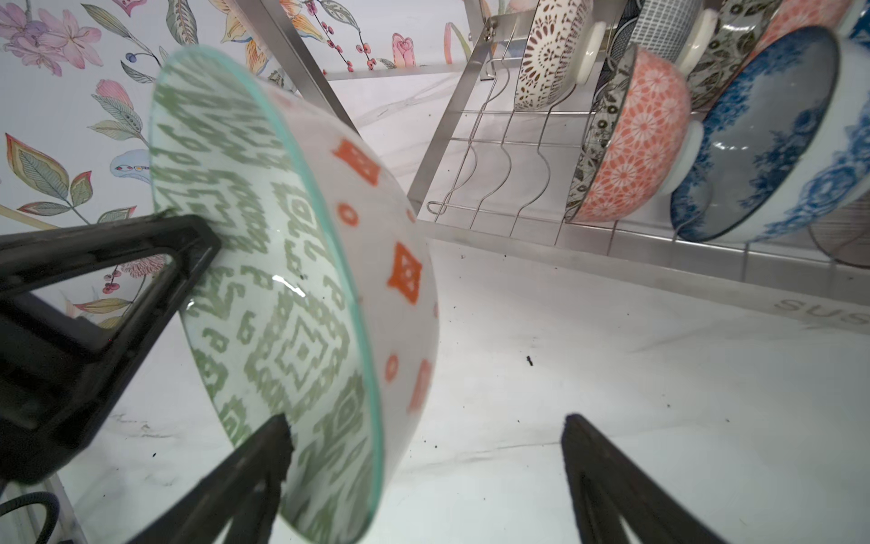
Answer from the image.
Would it be wrong to say the blue floral bowl near x=762, y=141 is in the left half of the picture? yes
To keep the blue floral bowl near x=762, y=141 in view, which half of the photo should you cover, the right or left? left
